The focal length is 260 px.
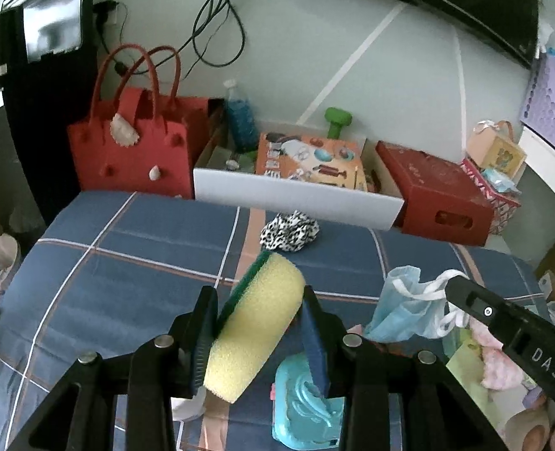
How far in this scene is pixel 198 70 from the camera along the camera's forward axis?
0.567 meters

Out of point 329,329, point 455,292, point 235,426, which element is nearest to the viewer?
point 329,329

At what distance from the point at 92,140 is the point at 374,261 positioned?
574 millimetres

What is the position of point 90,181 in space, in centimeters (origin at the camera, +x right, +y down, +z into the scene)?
(-41.2, -10.1, 45.5)

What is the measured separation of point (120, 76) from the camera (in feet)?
1.795

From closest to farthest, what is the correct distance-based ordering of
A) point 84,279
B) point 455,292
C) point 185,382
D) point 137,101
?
point 185,382 < point 455,292 < point 84,279 < point 137,101

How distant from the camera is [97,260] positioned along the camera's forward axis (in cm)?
29.5

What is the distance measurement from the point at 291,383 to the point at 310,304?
10.4 cm

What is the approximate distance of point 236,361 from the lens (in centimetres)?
10.2

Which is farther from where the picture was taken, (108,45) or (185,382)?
(108,45)

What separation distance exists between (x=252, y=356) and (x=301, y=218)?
0.280 m

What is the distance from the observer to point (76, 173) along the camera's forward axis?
1.439 feet

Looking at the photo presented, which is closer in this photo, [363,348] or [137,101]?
[363,348]

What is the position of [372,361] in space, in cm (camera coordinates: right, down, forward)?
(3.1, 4.2, 6.9)

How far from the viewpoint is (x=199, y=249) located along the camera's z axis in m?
0.350

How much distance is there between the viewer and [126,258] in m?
0.309

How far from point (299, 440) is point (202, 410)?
9.9 centimetres

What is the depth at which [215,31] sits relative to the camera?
507 mm

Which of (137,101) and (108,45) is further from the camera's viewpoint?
(108,45)

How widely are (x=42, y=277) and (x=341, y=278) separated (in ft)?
1.427

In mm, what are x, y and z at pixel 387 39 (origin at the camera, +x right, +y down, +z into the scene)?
(304, -488, 504)

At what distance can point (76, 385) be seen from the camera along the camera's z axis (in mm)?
46

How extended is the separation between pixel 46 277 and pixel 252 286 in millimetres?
345
